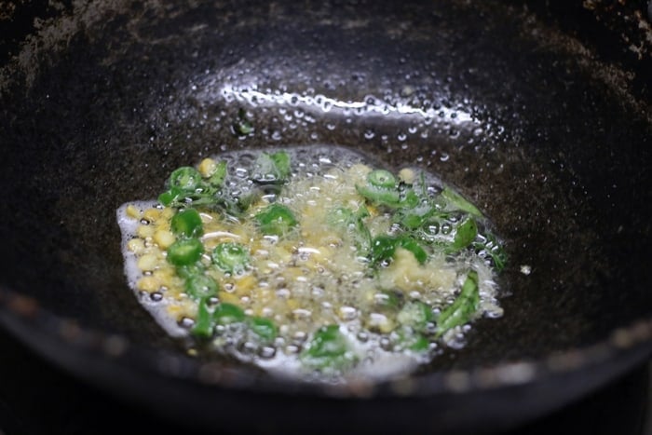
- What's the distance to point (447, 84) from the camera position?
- Roughly 16.4 inches.
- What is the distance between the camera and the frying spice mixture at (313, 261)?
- Roughly 14.1 inches.
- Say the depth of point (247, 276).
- Roughly 13.9 inches.
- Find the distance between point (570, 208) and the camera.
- Roughly 14.9 inches.
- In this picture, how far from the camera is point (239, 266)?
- Roughly 13.9 inches.
